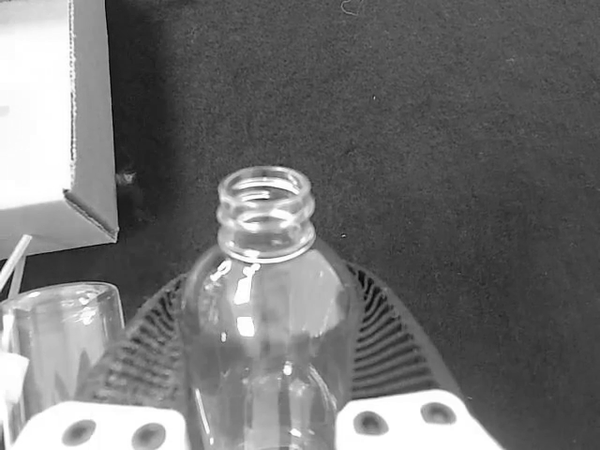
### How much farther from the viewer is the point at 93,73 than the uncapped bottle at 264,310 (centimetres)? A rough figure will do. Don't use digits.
nine centimetres

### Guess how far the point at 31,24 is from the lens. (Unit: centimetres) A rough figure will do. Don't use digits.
twenty-four centimetres

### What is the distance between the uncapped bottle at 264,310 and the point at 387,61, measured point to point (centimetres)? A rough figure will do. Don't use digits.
nineteen centimetres

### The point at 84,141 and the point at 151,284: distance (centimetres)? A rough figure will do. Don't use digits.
seven centimetres

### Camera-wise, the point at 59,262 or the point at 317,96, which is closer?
the point at 59,262

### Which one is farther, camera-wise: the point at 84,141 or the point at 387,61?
the point at 387,61

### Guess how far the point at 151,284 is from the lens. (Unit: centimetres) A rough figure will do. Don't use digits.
twenty centimetres

